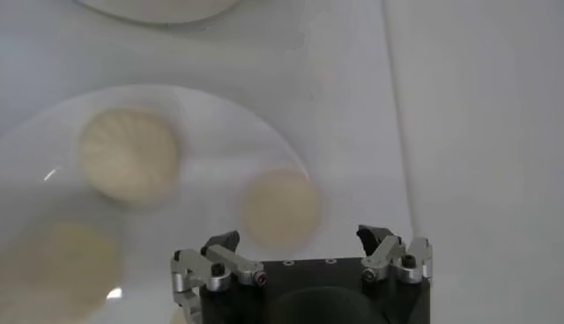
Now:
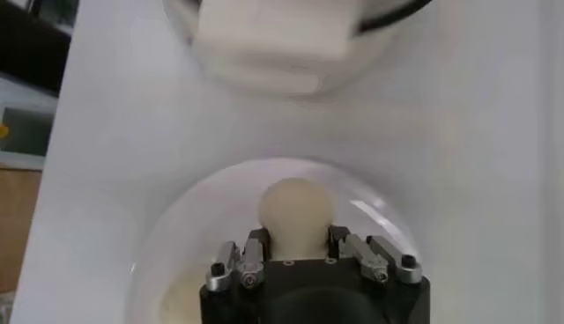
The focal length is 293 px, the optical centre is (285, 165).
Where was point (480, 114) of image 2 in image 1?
[354, 56]
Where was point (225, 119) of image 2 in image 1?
[80, 48]
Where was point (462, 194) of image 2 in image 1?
[347, 126]
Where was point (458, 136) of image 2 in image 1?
[338, 74]
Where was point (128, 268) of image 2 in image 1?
out of view
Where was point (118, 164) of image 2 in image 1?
out of view
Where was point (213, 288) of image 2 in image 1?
on the gripper
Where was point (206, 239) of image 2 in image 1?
[66, 187]
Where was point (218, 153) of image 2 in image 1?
[74, 89]
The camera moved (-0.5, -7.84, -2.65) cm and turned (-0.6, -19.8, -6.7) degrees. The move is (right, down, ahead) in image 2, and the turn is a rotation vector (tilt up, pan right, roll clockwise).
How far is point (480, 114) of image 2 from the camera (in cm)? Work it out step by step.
In image 1: (354, 56)
Lens distortion: small
With the camera's turn undone = (354, 56) rotated by (0.6, 19.8, 6.7) degrees = (492, 50)
Parallax in y = 50 - 114 = -64 px
Pixels from centre = 50 - 165 = -115 px
Depth = (focal length * move down - pixels from centre * move ahead) / parallax = (293 * (-7.84) - (-115) * (-2.65)) / (-64) = (-2297.12 - 304.75) / (-64) = -2601.87 / (-64) = 40.7 cm
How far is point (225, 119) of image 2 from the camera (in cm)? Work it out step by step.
In image 1: (80, 48)
Lens distortion: small
With the camera's turn undone = (80, 48) rotated by (0.6, 19.8, 6.7) degrees = (217, 47)
Parallax in y = 47 - 119 = -72 px
Pixels from centre = 47 - 165 = -118 px
Depth = (focal length * move down - pixels from centre * move ahead) / parallax = (293 * (-7.84) - (-118) * (-2.65)) / (-72) = (-2297.12 - 312.7) / (-72) = -2609.82 / (-72) = 36.2 cm
